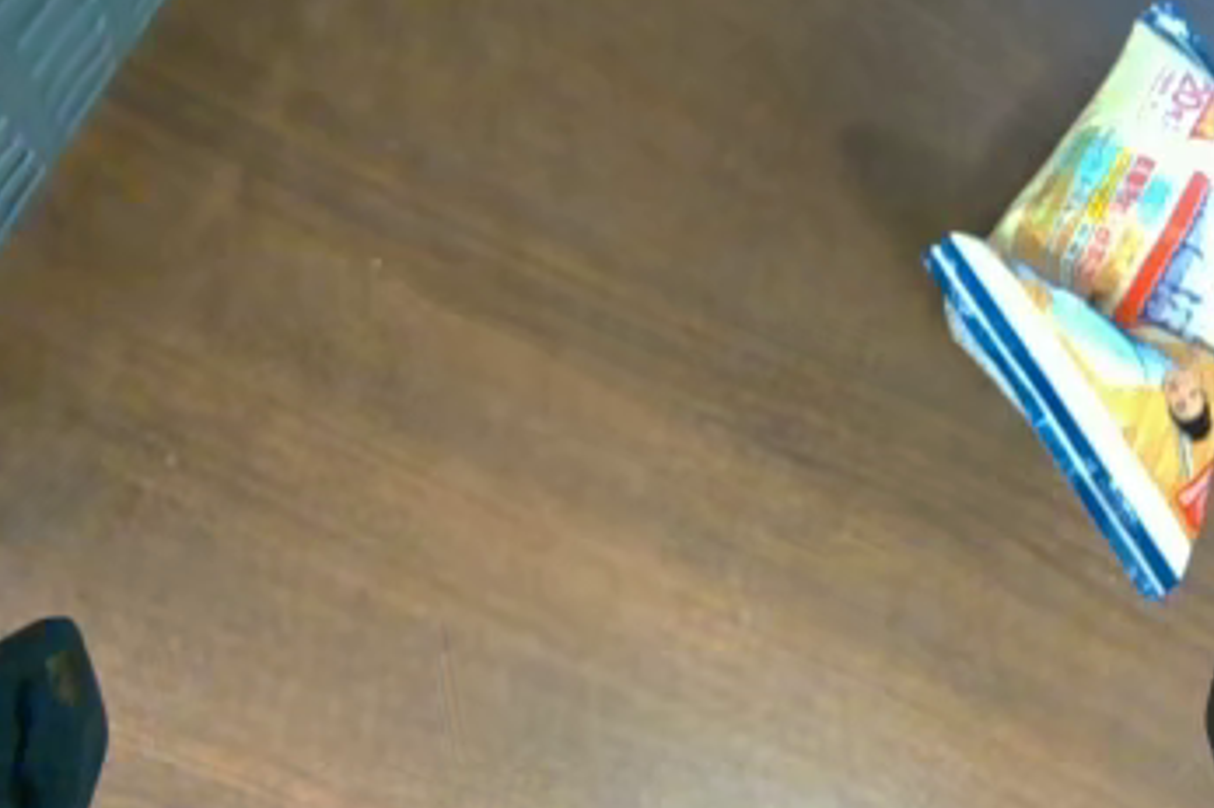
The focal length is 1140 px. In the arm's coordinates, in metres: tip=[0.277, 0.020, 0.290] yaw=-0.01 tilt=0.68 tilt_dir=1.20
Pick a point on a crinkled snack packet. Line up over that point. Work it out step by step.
Crinkled snack packet: at (1177, 222)
Where the gripper would land: (408, 524)
Error right in the image ~ 0.266 m
Error up in the image ~ 0.112 m
Image right, in the arm's axes = (cos(yaw), sin(yaw)) = (cos(-0.01), sin(-0.01)) = (1.000, -0.010)
Image up, in the arm's axes = (-sin(yaw), cos(yaw)) = (0.010, 1.000)
Move = error right * image right + error up * image up = 0.266 * (1.000, -0.010) + 0.112 * (0.010, 1.000) = (0.267, 0.109) m
New position = tip + move = (0.277, 0.020) + (0.267, 0.109) = (0.544, 0.129) m
Length of the move = sqrt(0.267**2 + 0.109**2) = 0.288 m
Lined up to begin with (within 0.02 m)? 0.288 >= 0.02, so no
